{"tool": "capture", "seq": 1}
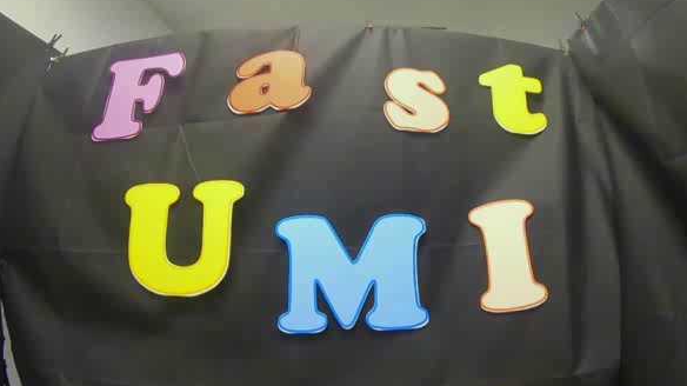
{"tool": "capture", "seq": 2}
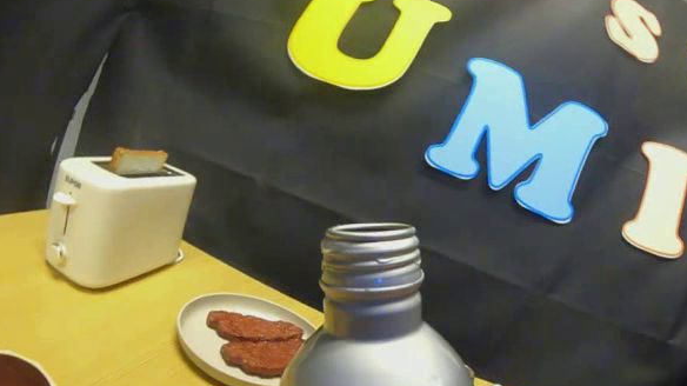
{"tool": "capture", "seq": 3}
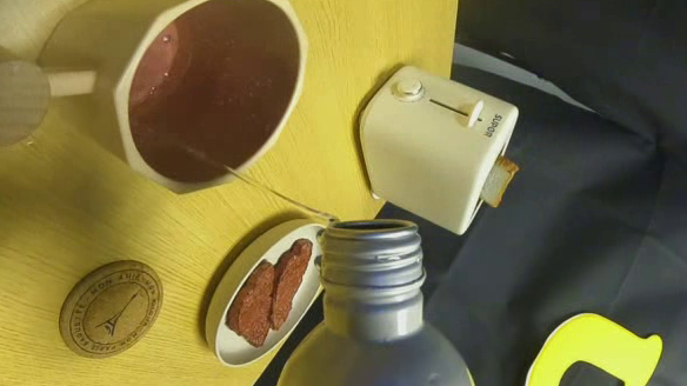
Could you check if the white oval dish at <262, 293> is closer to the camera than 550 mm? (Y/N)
Y
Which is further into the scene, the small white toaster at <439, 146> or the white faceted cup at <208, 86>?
the small white toaster
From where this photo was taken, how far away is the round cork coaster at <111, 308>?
236 mm
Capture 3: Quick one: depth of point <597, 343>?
607 mm
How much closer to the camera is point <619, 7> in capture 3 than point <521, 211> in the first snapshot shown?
299 mm
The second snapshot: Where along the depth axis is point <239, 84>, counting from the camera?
805 mm
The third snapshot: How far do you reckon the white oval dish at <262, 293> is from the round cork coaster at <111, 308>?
186 mm
